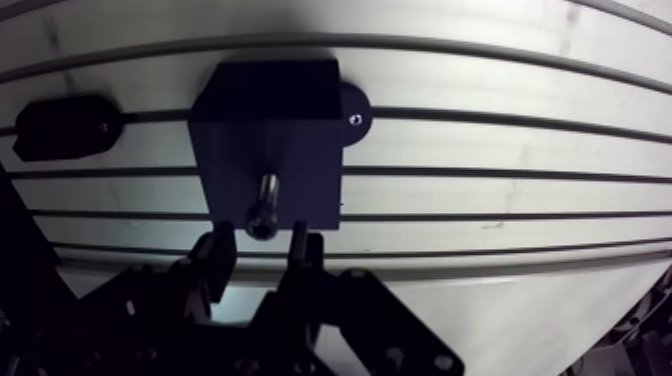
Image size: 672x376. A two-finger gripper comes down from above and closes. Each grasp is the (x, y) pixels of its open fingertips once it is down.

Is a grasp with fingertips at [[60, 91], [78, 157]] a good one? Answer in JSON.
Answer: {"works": true}

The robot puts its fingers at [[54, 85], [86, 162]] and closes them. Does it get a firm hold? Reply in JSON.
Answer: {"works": true}

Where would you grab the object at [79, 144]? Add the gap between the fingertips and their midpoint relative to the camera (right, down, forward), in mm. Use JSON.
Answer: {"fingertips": [[46, 77], [77, 169]], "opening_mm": 85, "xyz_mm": [-207, -55, 236]}

